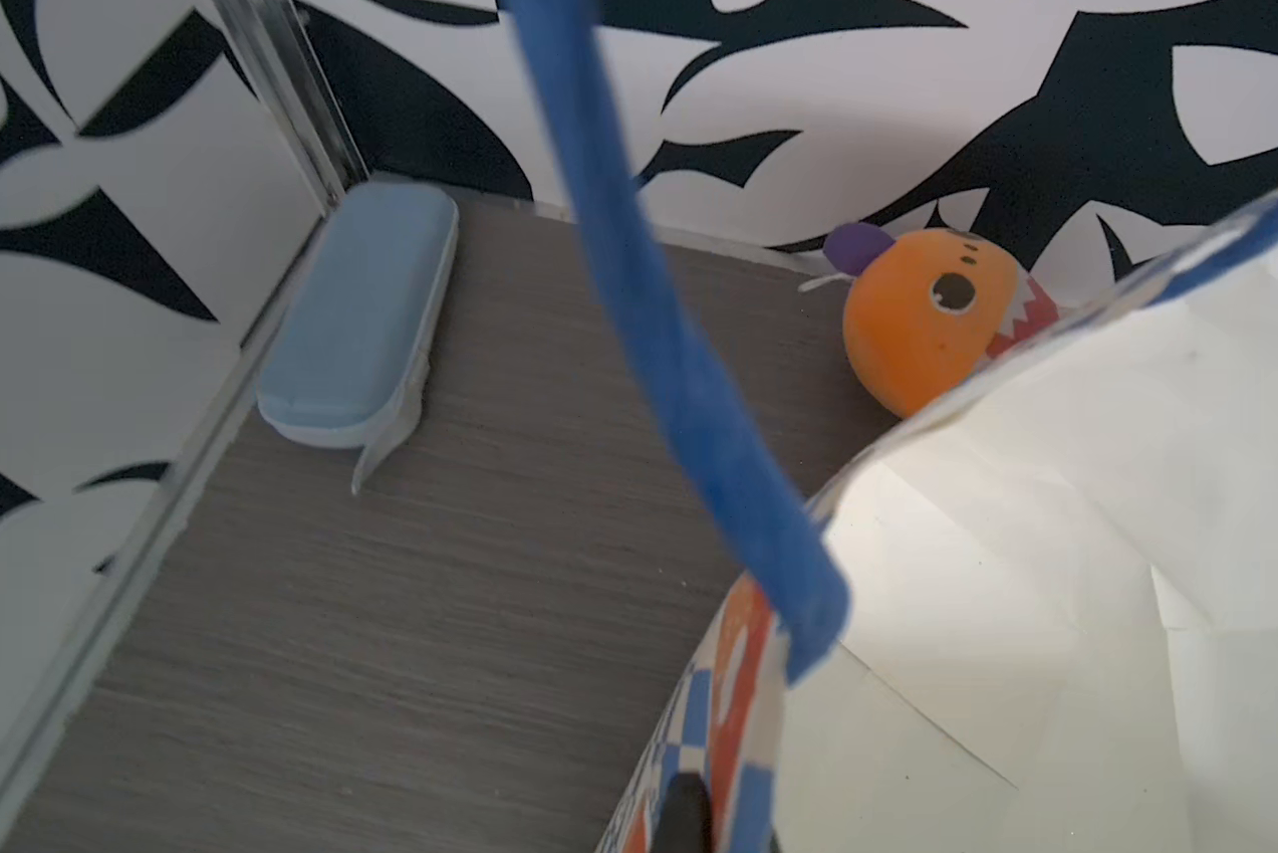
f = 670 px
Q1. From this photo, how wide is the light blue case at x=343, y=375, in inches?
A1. 3.4 inches

